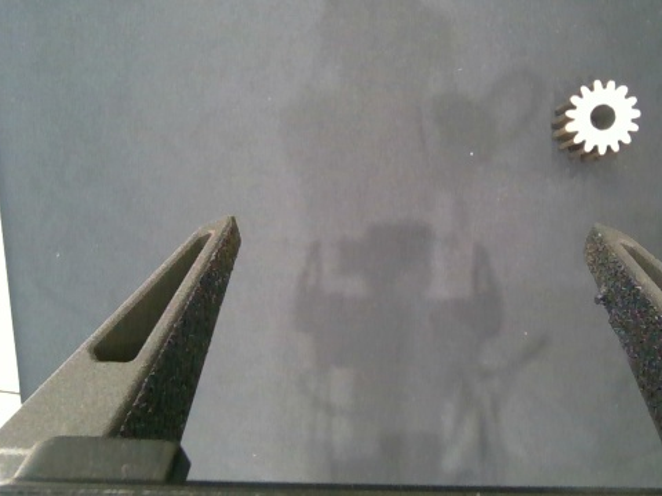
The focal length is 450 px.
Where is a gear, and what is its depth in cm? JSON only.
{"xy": [593, 124], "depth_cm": 26.9}
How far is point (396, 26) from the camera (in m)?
0.280
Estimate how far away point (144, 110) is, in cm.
29.0
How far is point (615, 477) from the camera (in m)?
0.294
